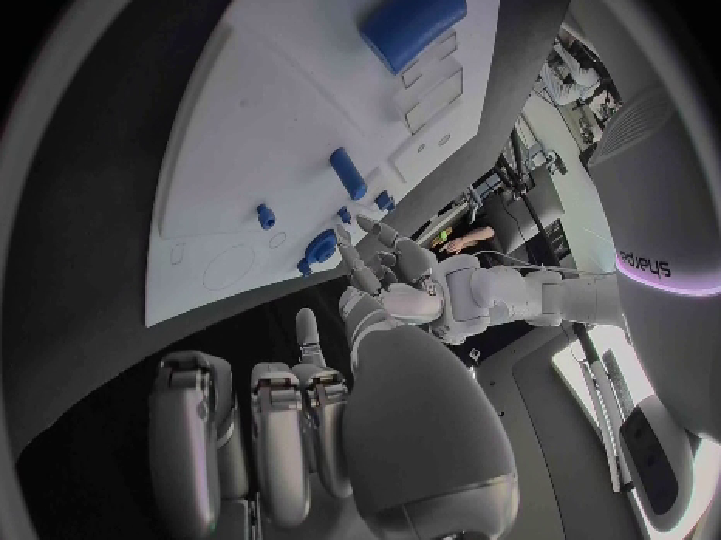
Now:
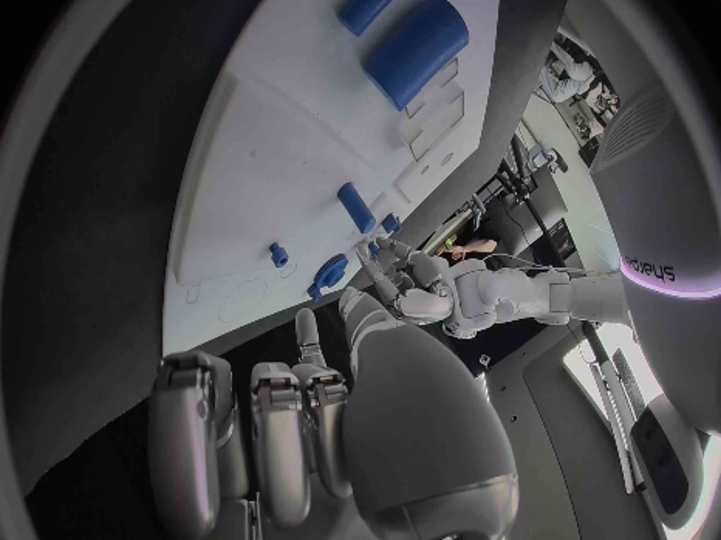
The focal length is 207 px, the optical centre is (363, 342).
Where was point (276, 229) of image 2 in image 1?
[264, 188]
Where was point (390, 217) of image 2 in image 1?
[384, 194]
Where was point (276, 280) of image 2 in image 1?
[264, 250]
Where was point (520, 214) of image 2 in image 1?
[517, 210]
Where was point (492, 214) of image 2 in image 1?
[489, 208]
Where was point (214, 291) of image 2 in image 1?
[199, 254]
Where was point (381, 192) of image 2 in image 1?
[375, 166]
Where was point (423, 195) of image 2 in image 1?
[418, 177]
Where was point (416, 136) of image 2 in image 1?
[413, 108]
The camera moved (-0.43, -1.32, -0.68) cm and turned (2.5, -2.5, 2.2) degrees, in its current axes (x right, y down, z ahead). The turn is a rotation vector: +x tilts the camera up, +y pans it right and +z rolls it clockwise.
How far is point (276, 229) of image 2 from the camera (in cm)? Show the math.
Same point in image 1: (264, 188)
Lens distortion: too large to triangulate
Estimated depth ≈ 14.2 cm
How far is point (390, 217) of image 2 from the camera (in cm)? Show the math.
Same point in image 1: (384, 194)
Lens distortion: too large to triangulate
Estimated depth ≈ 28.8 cm
